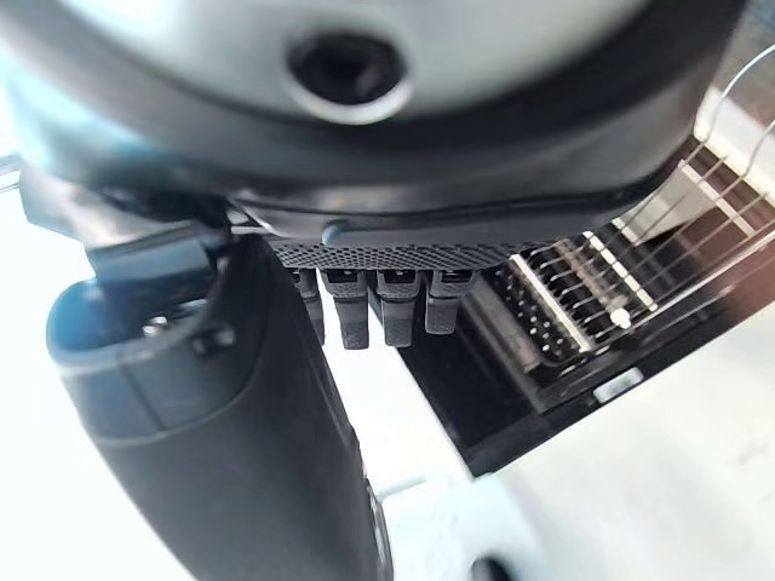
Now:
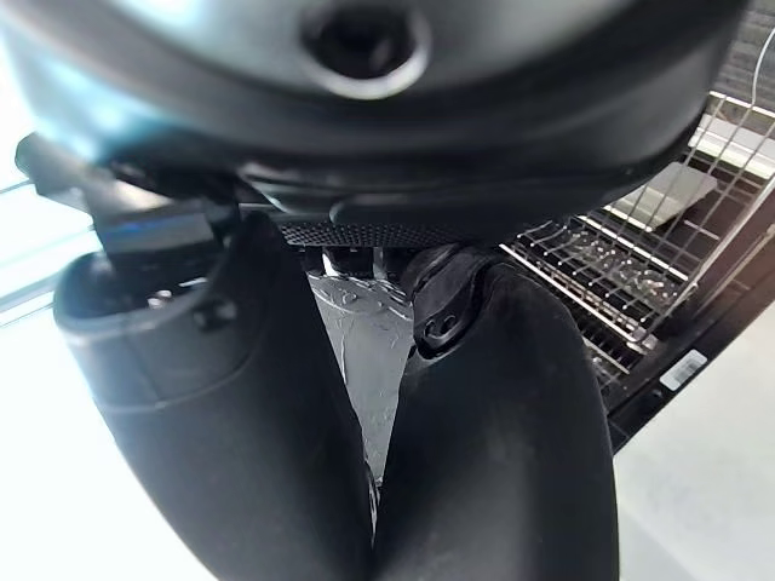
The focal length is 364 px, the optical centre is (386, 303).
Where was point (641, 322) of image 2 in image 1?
[596, 337]
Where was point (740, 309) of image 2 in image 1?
[689, 338]
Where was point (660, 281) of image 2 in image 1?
[631, 298]
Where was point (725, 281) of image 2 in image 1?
[685, 311]
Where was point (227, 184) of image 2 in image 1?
on the gripper
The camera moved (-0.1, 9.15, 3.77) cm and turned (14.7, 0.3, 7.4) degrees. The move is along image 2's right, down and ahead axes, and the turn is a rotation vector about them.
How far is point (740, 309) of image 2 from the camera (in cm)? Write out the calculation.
Match in image 1: (689, 338)
Lens distortion: small
With the camera's turn undone = (689, 338) rotated by (-14.7, -0.3, -7.4) degrees = (708, 394)
Disparity in y = 394 − 309 = 85 px
Pixels from centre = 394 − 303 = 91 px
Depth = (focal length × move down − pixels from centre × move ahead) ÷ disparity = (364 × 9.15 − 91 × 3.77) ÷ 85 = (3330.6 − 343.07) ÷ 85 = 2987.53 ÷ 85 = 35.1 cm
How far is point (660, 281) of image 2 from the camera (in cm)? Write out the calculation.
Match in image 1: (631, 298)
Lens distortion: small
With the camera's turn undone = (631, 298) rotated by (-14.7, -0.3, -7.4) degrees = (636, 360)
Disparity in y = 360 − 281 = 79 px
Pixels from centre = 360 − 303 = 57 px
Depth = (focal length × move down − pixels from centre × move ahead) ÷ disparity = (364 × 9.15 − 57 × 3.77) ÷ 79 = (3330.6 − 214.89) ÷ 79 = 3115.71 ÷ 79 = 39.4 cm
